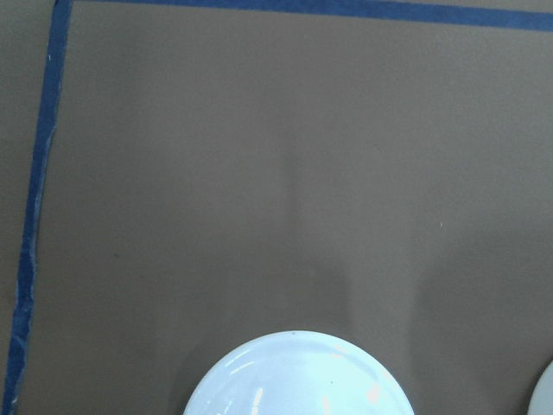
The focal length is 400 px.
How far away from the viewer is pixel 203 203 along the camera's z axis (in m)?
0.20

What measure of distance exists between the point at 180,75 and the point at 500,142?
16.3 centimetres

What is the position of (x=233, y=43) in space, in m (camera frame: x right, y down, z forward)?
(-0.022, -0.084, 0.204)

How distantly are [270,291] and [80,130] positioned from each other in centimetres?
12.6

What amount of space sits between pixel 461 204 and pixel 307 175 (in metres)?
0.08

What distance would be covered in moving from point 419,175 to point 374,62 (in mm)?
61

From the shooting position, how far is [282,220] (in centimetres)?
19.7

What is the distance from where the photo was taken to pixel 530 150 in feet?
0.65

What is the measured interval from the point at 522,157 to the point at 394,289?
91mm

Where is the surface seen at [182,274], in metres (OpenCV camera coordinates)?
(-0.046, 0.032, 0.197)

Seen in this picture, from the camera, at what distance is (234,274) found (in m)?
0.20

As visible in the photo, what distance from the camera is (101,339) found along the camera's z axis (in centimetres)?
19.5

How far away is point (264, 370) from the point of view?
7.29 inches

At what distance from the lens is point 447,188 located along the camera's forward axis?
0.20 m

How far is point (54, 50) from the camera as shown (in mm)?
207

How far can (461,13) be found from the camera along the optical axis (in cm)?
20.3

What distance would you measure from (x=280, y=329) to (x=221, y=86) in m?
0.12

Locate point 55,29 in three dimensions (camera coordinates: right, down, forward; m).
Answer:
(-0.115, -0.093, 0.207)
